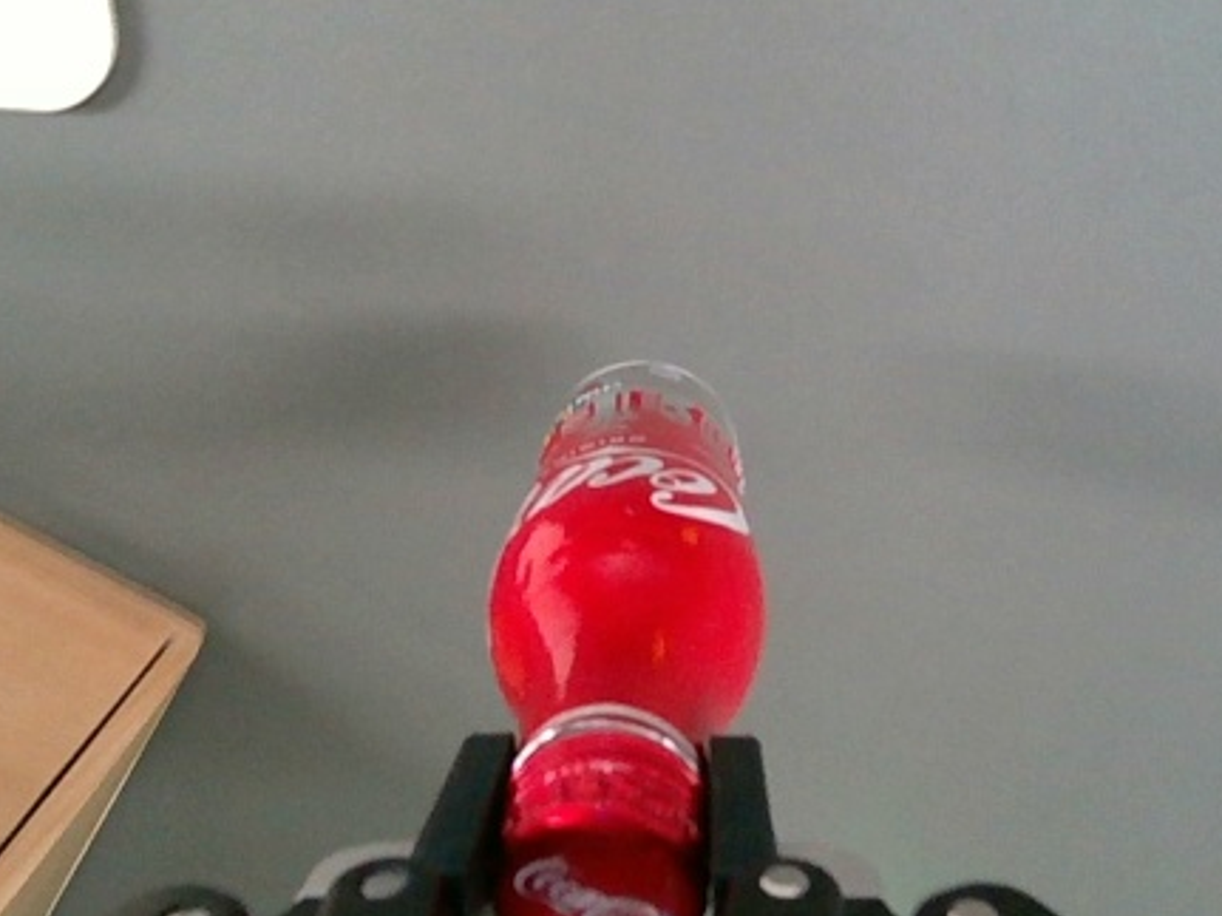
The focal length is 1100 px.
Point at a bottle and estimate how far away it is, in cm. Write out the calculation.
Location: (622, 582)
Opposite edges: (497, 673), (755, 673)
Span in the image = 755 - 497 = 258 px
Physical span: about 4.0 cm
Depth = focal length * physical span / span in the image = 1100 * 4.0 / 258 = 17.1 cm
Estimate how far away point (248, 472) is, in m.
0.551
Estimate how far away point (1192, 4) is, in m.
0.452
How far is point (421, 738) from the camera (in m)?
0.618
